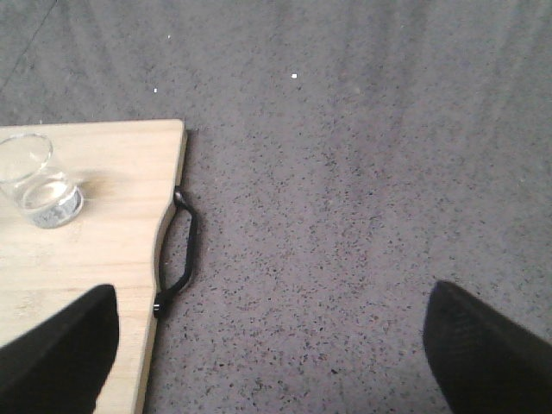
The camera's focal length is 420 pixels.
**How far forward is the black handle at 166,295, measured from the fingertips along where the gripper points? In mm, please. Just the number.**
153

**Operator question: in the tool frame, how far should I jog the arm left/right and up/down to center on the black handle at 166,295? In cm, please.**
7.7 left, then 9.5 down

